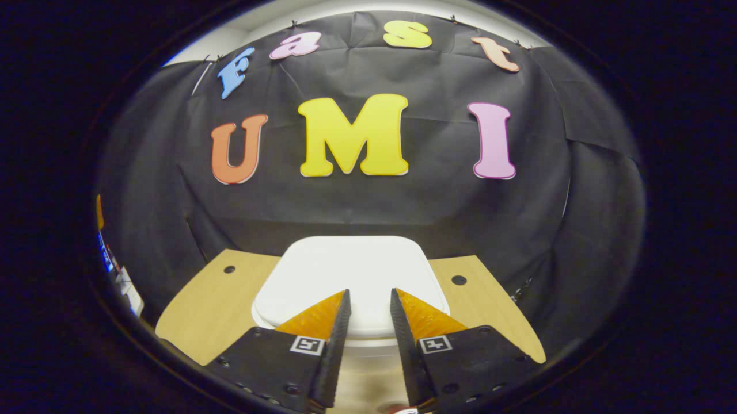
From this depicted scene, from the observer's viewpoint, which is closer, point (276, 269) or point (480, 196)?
point (276, 269)

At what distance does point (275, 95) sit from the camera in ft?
1.514

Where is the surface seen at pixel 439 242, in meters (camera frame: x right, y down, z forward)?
(0.254, 0.118, 0.619)

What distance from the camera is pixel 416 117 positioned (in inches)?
18.70

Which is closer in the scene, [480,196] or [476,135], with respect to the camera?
[476,135]

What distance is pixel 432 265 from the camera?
61.9 cm

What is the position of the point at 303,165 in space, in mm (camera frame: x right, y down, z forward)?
(-212, -174, 544)

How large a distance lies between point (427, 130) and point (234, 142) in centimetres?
70.5

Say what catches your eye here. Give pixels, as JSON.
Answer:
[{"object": "wooden desktop", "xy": [208, 305]}]

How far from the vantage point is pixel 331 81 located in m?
0.455

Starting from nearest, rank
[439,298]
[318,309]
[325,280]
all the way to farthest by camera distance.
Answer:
[318,309] < [439,298] < [325,280]

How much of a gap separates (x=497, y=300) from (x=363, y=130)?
0.732 meters

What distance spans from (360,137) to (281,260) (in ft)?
1.463

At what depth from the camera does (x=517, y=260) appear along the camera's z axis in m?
0.576

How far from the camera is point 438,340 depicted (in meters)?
0.061

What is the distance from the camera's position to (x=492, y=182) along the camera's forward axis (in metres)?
0.499

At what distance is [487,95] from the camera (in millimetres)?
395

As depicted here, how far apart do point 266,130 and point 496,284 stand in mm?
1012
